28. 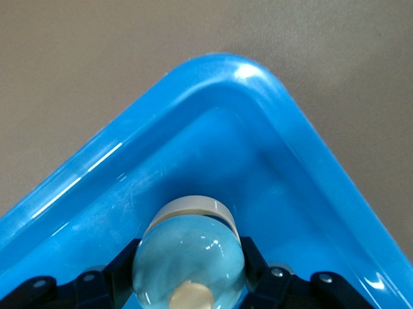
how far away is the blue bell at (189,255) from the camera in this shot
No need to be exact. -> Around 11 centimeters.
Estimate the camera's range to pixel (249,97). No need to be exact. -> Around 12 centimeters.
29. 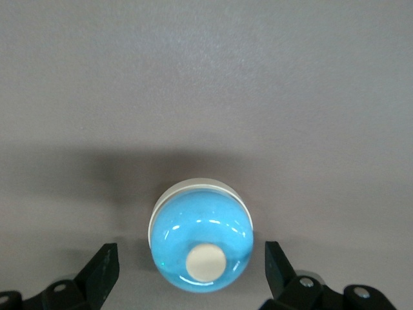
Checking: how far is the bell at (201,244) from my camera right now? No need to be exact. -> Around 12 centimeters.
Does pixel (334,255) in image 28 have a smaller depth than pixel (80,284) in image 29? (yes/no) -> No.
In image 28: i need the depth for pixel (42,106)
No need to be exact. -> Around 16 centimeters.
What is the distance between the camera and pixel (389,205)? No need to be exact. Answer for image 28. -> Around 15 centimeters.
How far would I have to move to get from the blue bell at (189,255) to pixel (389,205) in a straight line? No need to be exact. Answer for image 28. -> Around 13 centimeters.
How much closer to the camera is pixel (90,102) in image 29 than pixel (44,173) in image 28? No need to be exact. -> 2 centimeters.
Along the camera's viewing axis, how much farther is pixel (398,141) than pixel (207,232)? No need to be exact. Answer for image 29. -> Around 4 centimeters.
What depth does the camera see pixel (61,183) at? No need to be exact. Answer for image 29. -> Around 15 centimeters.
